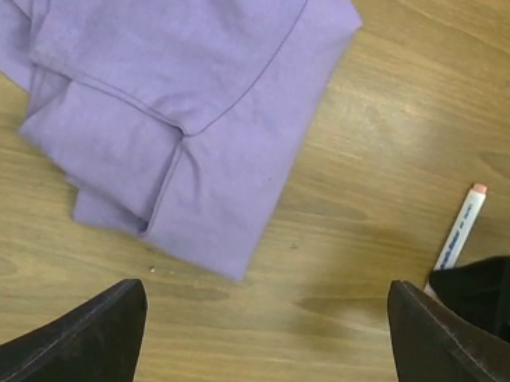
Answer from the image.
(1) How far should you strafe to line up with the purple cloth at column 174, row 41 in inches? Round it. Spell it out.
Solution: two inches left
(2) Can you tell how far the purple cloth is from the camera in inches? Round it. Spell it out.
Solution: twelve inches
